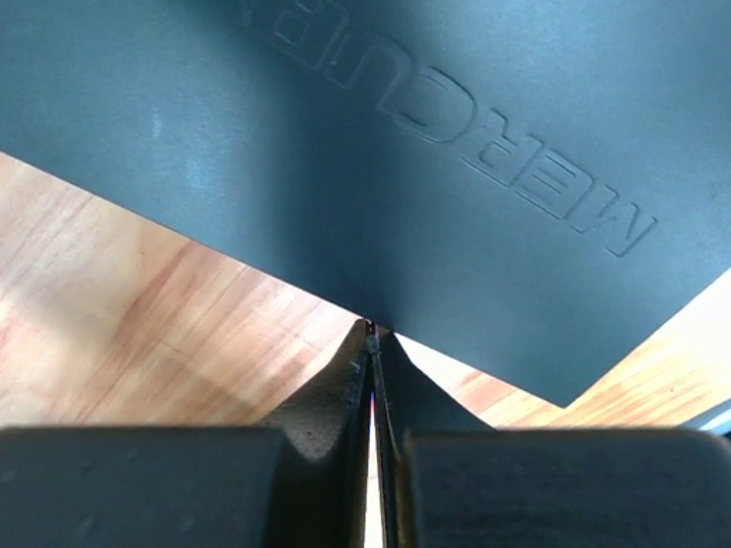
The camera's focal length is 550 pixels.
distance camera to point (492, 500) ... 3.1 centimetres
camera depth of point (655, 176) ... 10.8 centimetres
point (580, 128) camera distance ... 10.3 centimetres
farther item, point (44, 409) vs point (390, 80) ... Point (44, 409)
d(point (492, 500), point (580, 128)) ... 8.9 centimetres
measured depth of point (343, 264) ... 11.9 centimetres
camera depth of point (80, 373) ... 17.2 centimetres
